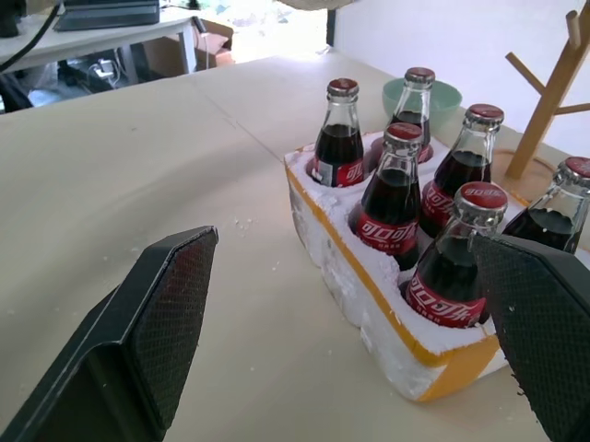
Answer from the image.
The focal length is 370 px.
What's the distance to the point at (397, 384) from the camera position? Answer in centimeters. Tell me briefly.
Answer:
Estimated at 28.5 centimeters.
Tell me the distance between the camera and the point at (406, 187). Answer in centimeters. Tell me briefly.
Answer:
Somewhere near 27.2 centimeters.
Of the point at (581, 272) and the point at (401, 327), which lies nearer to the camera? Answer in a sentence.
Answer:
It's the point at (581, 272).
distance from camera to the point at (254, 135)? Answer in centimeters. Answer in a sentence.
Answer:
I'd estimate 61.1 centimeters.
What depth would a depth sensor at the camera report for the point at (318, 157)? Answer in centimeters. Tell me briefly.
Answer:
35.0 centimeters from the camera.
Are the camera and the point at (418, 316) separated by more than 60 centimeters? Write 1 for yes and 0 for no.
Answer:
0
